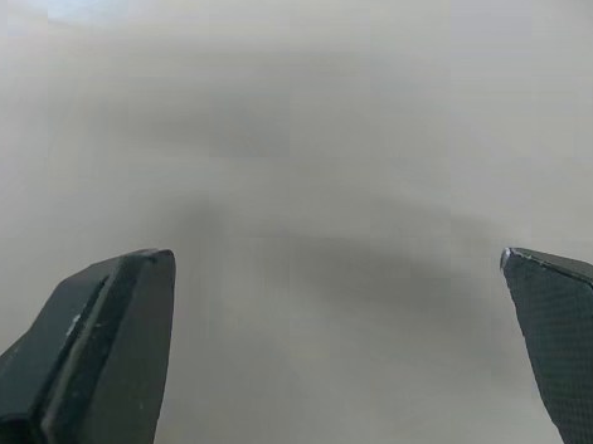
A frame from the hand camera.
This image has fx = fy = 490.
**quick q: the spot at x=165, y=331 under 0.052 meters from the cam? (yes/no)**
No

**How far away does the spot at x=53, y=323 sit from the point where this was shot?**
65 millimeters

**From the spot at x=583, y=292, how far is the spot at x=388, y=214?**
60 millimeters

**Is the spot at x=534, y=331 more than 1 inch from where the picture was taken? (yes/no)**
Yes

